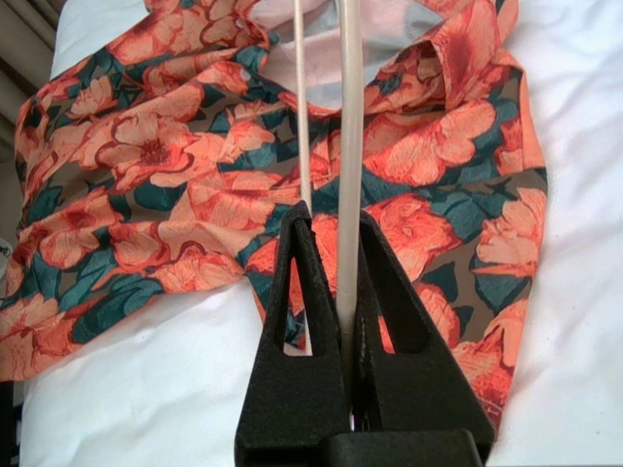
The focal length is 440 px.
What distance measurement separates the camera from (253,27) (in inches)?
16.77

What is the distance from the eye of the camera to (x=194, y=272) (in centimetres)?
33.6

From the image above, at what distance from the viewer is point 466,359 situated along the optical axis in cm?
24.8

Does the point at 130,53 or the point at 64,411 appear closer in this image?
the point at 64,411

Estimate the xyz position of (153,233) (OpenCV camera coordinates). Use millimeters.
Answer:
(-128, 0, 355)

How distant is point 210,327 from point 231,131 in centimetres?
19.3

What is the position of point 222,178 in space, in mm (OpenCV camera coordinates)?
(-78, -48, 389)

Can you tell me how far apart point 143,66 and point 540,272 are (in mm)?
439

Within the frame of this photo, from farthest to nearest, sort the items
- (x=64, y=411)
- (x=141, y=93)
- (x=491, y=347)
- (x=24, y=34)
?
(x=24, y=34)
(x=141, y=93)
(x=64, y=411)
(x=491, y=347)

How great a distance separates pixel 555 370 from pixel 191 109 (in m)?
0.365

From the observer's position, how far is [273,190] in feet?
1.199

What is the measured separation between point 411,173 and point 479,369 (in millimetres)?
143

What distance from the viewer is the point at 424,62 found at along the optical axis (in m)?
0.322

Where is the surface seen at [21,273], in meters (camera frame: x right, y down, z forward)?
(-0.307, 0.043, 0.456)

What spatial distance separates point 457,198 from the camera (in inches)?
11.67

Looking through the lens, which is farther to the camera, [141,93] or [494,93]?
[141,93]

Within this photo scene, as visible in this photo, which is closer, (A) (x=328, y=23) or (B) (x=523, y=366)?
(B) (x=523, y=366)

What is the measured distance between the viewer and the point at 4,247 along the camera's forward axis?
20.35 inches

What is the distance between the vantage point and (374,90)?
323 millimetres

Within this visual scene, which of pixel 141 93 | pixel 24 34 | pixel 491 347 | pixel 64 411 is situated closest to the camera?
pixel 491 347

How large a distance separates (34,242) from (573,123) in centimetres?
48.9

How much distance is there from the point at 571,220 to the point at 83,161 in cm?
42.5

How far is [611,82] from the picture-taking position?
1.023ft
